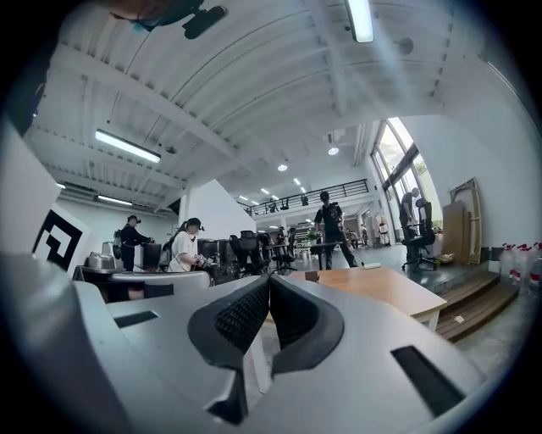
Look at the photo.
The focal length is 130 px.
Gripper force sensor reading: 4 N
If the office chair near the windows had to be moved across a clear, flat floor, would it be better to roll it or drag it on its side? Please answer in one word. Roll
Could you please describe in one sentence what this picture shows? A wide-angle view past a gripper's dark, textured jaws shows a bright, high-ceilinged indoor space with several people, a wooden-topped table, office chairs and tall windows.
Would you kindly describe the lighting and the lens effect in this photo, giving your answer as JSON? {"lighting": "bright, from ceiling lights and windows", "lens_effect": "strong fisheye distortion with dark corners"}
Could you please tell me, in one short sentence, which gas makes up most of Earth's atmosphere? Nitrogen makes up most of Earth's atmosphere.
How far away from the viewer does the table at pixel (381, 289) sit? 1.8ft.
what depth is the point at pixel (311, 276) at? 2.5ft.
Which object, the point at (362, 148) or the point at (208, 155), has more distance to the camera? The point at (362, 148).
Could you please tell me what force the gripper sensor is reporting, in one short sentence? The gripper force sensor is reporting 4 N.
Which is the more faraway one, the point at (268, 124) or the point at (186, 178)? The point at (186, 178).
